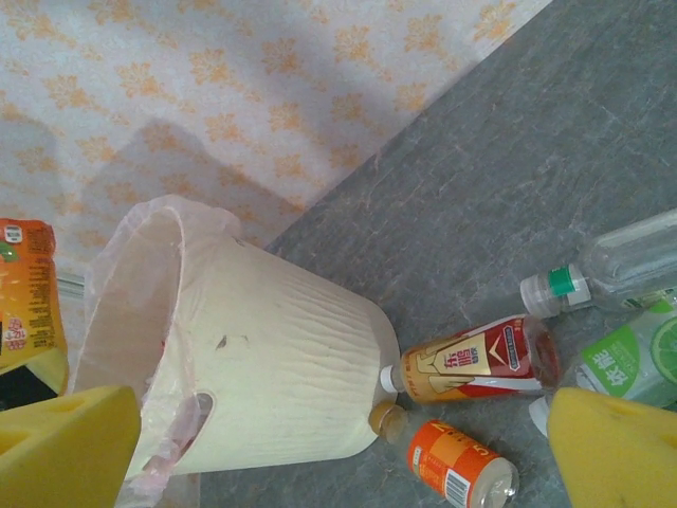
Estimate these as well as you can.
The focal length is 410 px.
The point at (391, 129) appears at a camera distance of 66 centimeters.
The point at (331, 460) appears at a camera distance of 54 centimeters.
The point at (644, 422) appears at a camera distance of 7 centimeters.
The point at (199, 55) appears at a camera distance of 52 centimeters.
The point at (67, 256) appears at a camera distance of 79 centimeters.
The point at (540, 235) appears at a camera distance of 44 centimeters.
